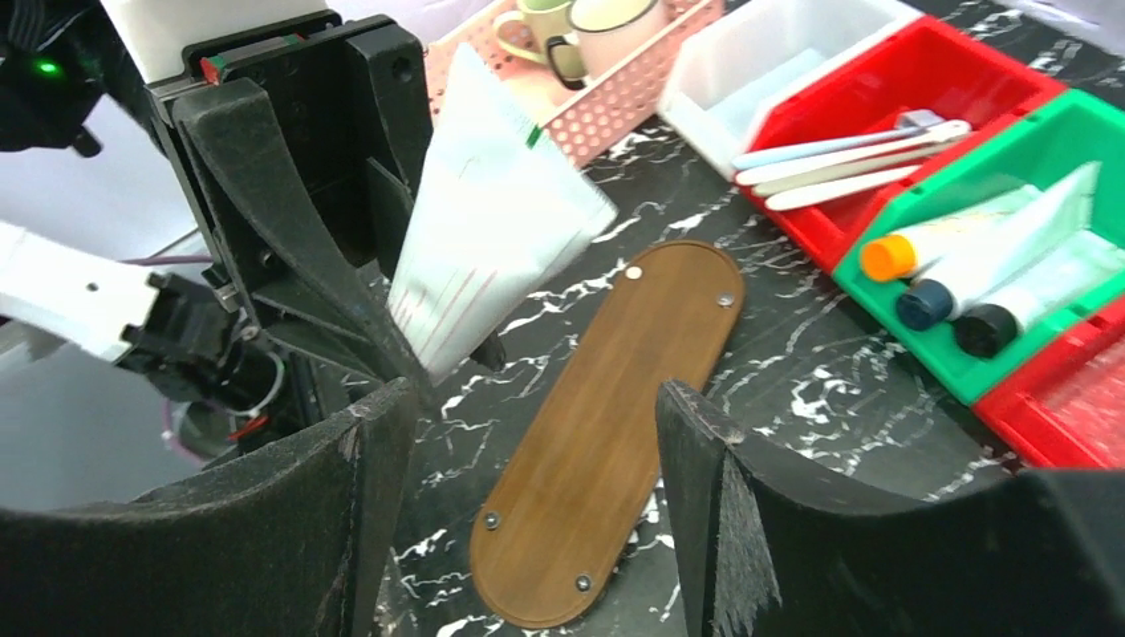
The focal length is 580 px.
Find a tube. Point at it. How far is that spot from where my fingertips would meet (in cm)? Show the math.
Where the fingertips would meet: at (533, 392), depth ~ 14.9 cm
Tube: at (1002, 248), depth ~ 34.6 cm
Ahead = object depth - fingertip depth = 34.6 - 14.9 = 19.7 cm
Right of the fingertips ~ 27.5 cm
Down from the fingertips ~ -6.4 cm
Distance = sqrt(ahead**2 + right**2 + down**2) = sqrt(19.7**2 + 27.5**2 + (-6.4)**2) = 34.4 cm
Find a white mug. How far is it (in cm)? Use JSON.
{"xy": [614, 25], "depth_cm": 50.3}
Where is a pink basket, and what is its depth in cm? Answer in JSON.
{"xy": [588, 118], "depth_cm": 52.9}
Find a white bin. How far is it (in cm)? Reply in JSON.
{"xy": [751, 60], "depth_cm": 54.1}
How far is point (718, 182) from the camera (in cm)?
51.7
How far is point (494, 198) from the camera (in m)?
0.134
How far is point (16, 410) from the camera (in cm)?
66.3
